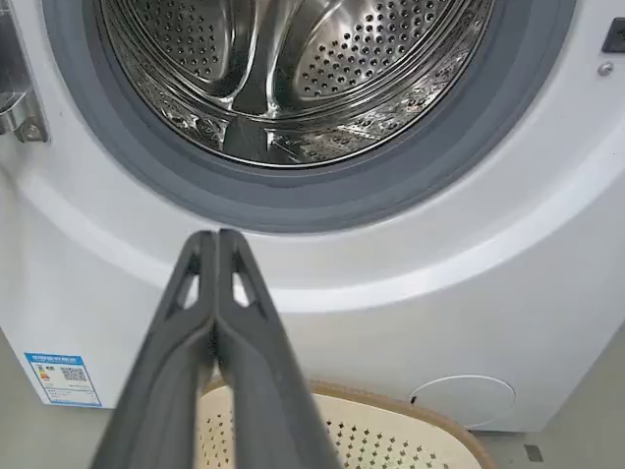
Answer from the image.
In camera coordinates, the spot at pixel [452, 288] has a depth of forty-five centimetres.
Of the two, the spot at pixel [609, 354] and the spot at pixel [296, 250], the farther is the spot at pixel [609, 354].
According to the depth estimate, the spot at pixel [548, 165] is forty centimetres from the camera.
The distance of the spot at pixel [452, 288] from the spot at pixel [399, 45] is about twenty-one centimetres.
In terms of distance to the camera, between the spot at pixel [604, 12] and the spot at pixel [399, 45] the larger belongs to the spot at pixel [399, 45].
